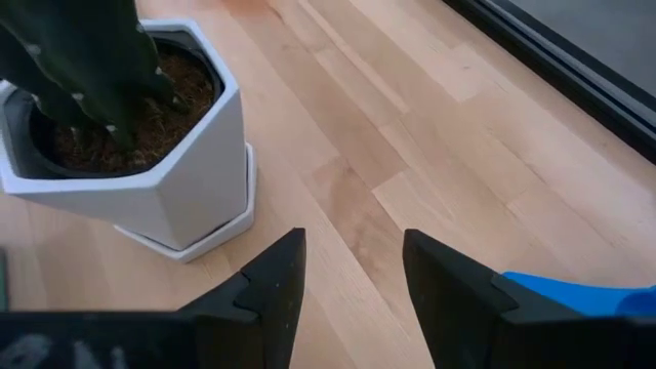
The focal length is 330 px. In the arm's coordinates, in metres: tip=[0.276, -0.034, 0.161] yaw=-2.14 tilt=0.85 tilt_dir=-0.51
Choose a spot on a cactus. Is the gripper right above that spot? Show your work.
Cactus: at (78, 51)
Spot straight below the gripper: (355, 309)
Gap right in the image ≈ -0.116 m
Gap up in the image ≈ 0.079 m
Image right, in the arm's axes = (cos(yaw), sin(yaw)) = (cos(-2.14), sin(-2.14)) = (-0.539, -0.842)
Image up, in the arm's axes = (-sin(yaw), cos(yaw)) = (0.842, -0.539)
Move = gap right · image right + gap up · image up = -0.116 · (-0.539, -0.842) + 0.079 · (0.842, -0.539) = (0.129, 0.055) m
Target = tip + move = (0.276, -0.034) + (0.129, 0.055) = (0.405, 0.021) m
Length of the move = √(0.129² + 0.055²) = 0.140 m
Lined up (within 0.02 m)? 0.140 ≥ 0.02, so no
